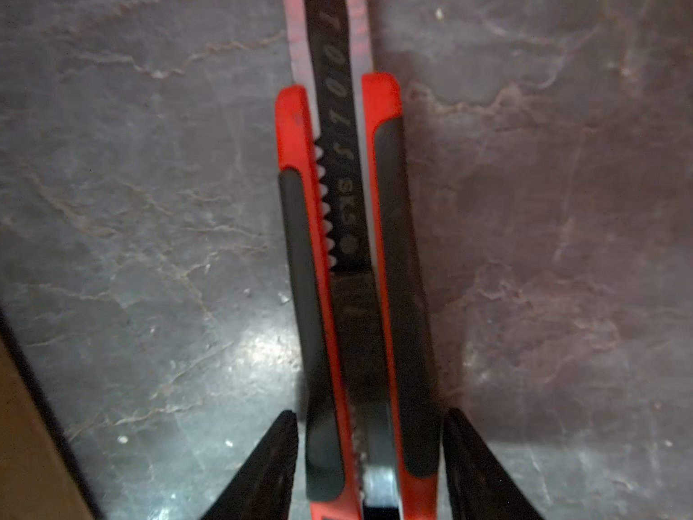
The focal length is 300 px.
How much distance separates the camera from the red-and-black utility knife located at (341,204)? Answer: 7.5 centimetres
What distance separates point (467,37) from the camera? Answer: 7.1 centimetres
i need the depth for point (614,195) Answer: 7.6 centimetres
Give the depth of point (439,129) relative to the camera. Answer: 7.7 centimetres
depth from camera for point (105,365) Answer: 10.7 centimetres
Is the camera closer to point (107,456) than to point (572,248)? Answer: no
